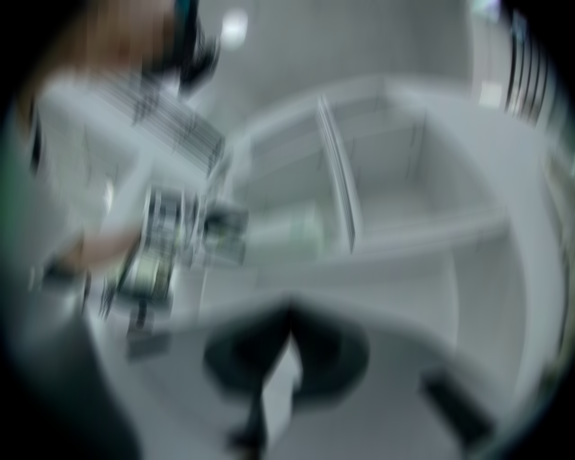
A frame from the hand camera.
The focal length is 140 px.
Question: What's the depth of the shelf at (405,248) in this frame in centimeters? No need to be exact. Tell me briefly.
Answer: 16 cm.

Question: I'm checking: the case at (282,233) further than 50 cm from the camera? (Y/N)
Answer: N

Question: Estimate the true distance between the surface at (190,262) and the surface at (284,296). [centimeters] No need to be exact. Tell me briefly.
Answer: I get 38 cm.

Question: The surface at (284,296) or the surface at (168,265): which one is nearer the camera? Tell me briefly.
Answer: The surface at (284,296).

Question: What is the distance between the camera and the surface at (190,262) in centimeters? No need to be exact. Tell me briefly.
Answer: Roughly 44 cm.

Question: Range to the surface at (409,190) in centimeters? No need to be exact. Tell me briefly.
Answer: It's roughly 38 cm from the lens.

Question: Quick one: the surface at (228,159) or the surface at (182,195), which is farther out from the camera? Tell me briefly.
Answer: My answer is the surface at (228,159).

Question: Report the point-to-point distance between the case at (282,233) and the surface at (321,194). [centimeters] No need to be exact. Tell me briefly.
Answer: About 37 cm, straight-line.

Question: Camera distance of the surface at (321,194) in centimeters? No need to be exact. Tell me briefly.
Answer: Around 54 cm.

